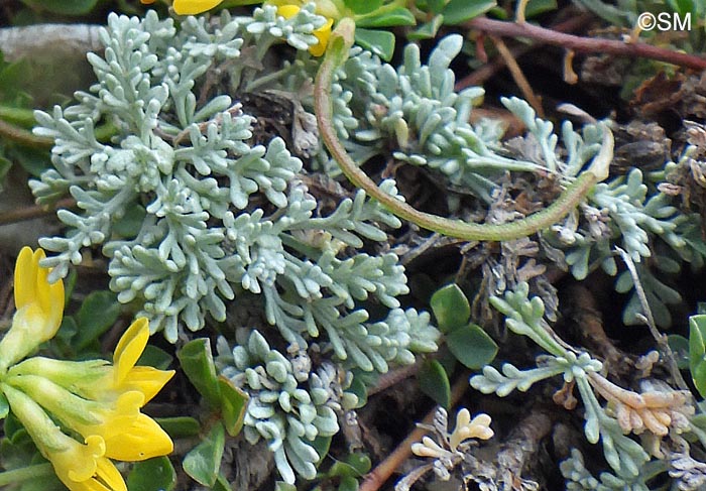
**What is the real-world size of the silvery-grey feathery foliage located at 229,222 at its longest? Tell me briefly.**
About 0.043 m, I think.

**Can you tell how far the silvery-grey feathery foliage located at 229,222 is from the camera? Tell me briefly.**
It's roughly 0.116 m from the lens.

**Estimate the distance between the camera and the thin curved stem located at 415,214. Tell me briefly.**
Maybe 0.117 m.

